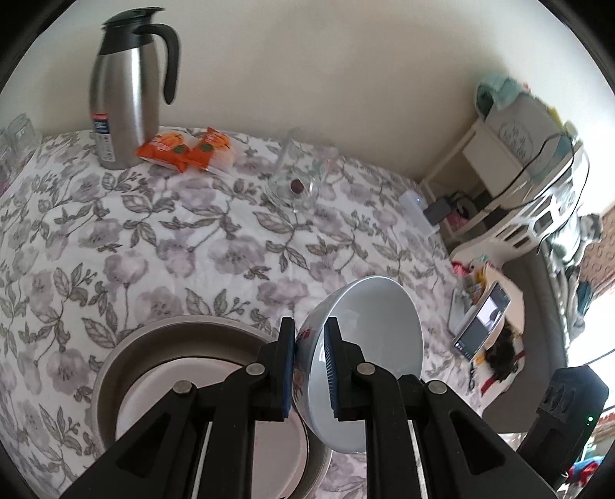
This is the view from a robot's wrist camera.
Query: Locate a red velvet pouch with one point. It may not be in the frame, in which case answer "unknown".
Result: unknown
